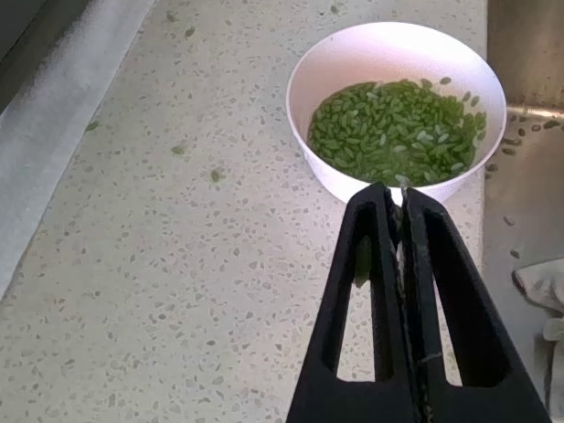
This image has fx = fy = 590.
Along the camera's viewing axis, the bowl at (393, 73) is 0.378 metres out.
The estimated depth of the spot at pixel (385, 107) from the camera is 0.368 metres.
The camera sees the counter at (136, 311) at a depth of 0.339 metres.
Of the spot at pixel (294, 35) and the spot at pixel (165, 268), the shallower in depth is the spot at pixel (165, 268).
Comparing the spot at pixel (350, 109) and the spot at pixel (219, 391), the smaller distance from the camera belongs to the spot at pixel (219, 391).
